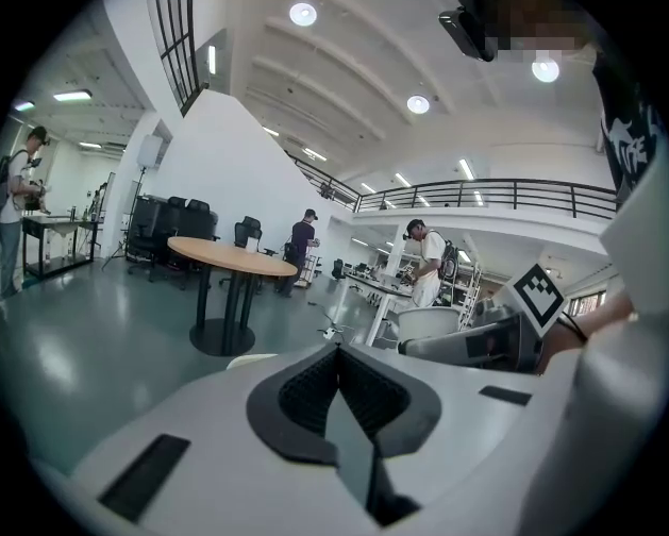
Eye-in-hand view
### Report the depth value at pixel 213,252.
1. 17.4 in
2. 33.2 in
2

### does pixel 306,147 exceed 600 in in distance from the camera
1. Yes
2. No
2

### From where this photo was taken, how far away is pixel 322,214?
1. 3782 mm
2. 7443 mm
1

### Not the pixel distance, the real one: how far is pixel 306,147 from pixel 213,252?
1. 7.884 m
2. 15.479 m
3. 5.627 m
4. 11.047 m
1

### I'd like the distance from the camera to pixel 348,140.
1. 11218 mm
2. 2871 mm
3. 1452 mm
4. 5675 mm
4

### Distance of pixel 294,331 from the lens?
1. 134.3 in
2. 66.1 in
2

